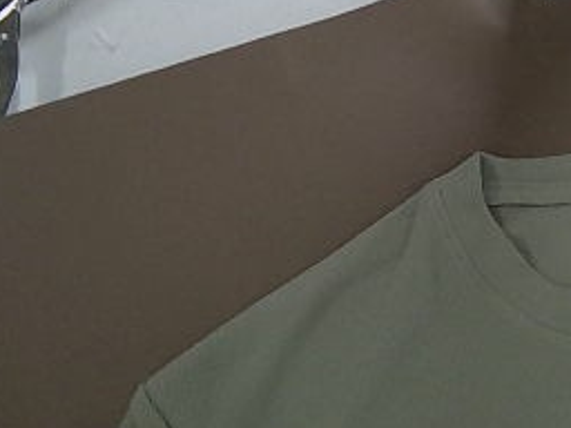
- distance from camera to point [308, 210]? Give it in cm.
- 45.4 cm
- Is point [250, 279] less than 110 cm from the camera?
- yes
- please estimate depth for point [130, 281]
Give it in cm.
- 45.6 cm
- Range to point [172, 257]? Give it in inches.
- 18.0 in
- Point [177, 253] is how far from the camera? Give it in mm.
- 458 mm
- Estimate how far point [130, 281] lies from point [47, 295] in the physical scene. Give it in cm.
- 3.6 cm
